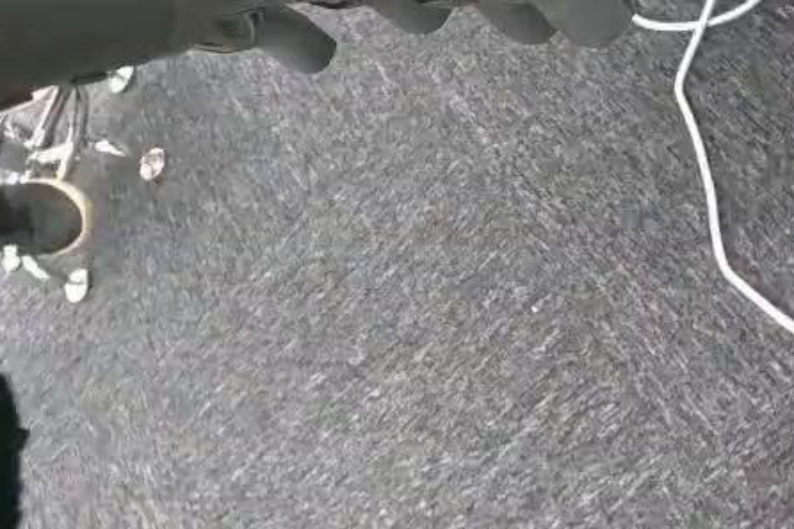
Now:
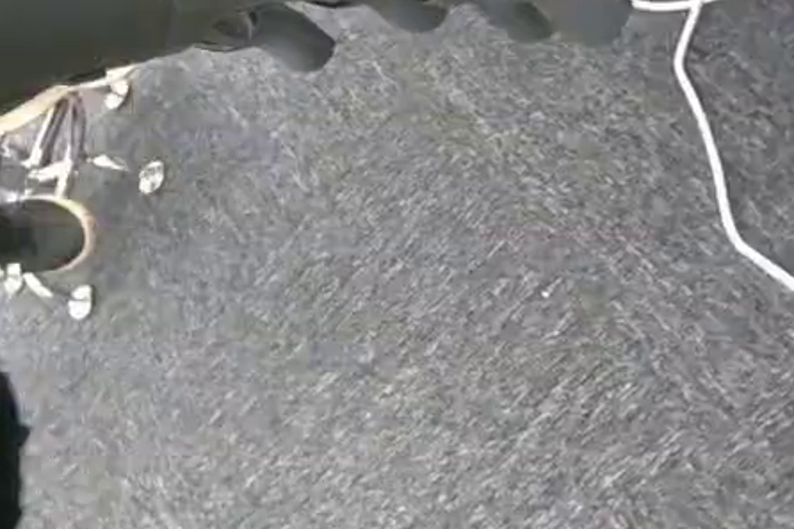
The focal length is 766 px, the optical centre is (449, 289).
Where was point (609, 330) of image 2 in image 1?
[595, 349]
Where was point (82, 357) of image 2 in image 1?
[77, 339]
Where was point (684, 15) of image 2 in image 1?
[687, 36]
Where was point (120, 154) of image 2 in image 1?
[121, 139]
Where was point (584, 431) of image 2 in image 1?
[565, 449]
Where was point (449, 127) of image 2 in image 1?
[448, 134]
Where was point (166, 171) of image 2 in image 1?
[167, 159]
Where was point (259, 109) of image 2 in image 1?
[261, 102]
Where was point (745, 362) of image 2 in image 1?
[726, 391]
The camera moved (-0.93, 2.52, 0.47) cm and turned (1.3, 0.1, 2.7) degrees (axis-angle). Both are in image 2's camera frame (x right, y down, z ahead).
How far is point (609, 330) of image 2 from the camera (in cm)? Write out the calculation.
Match in image 1: (595, 349)
Lens distortion: small
With the camera's turn undone = (595, 349) rotated by (-1.3, -0.1, -2.7) degrees = (597, 360)
Shift in y = 360 - 330 = 30 px
Pixels from centre = 360 - 289 = 71 px
Depth = (focal length * move down - pixels from centre * move ahead) / shift = (766 * 2.52 - 71 * 0.47) / 30 = (1930.32 - 33.37) / 30 = 1896.95 / 30 = 63.2 cm
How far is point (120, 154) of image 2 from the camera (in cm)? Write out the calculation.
Match in image 1: (121, 139)
Lens distortion: small
With the camera's turn undone = (121, 139) rotated by (-1.3, -0.1, -2.7) degrees = (114, 172)
Shift in y = 172 - 154 = 18 px
Pixels from centre = 172 - 289 = -117 px
Depth = (focal length * move down - pixels from centre * move ahead) / shift = (766 * 2.52 - (-117) * 0.47) / 18 = (1930.32 - (-54.99)) / 18 = 1985.31 / 18 = 110.3 cm
